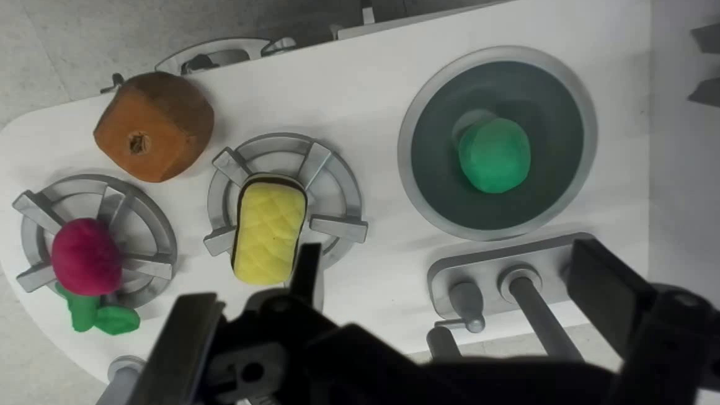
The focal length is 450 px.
Guess how far the end burner at (151, 267) is from the lens. Measure in millimeters. Just the number.
390

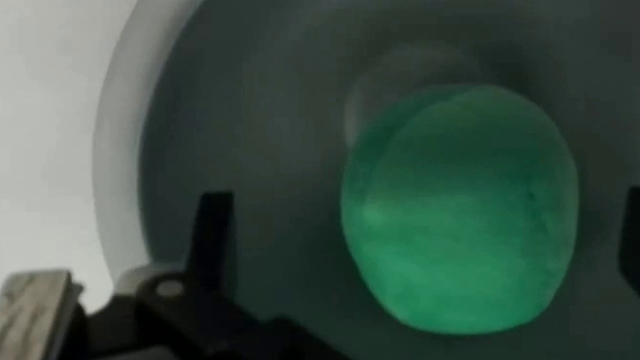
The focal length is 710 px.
Guess how far the round sink at (125, 112) is from the lens. Measure in millimeters. Just the number.
161

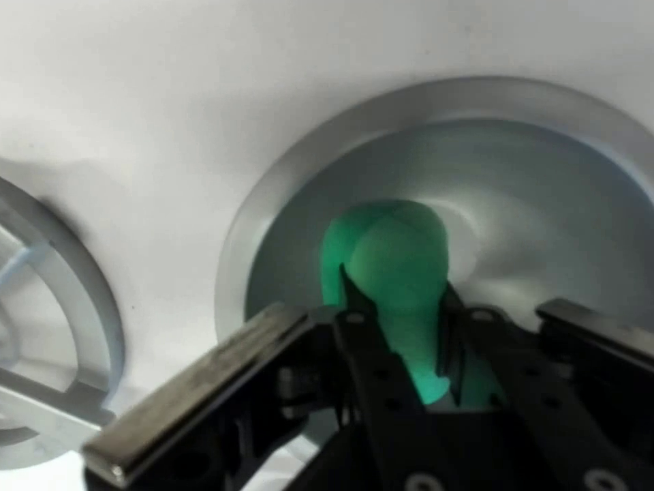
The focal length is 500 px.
Guess how far the gray sink at (494, 99) is from the lens. Measure in millimeters. Just the number.
148

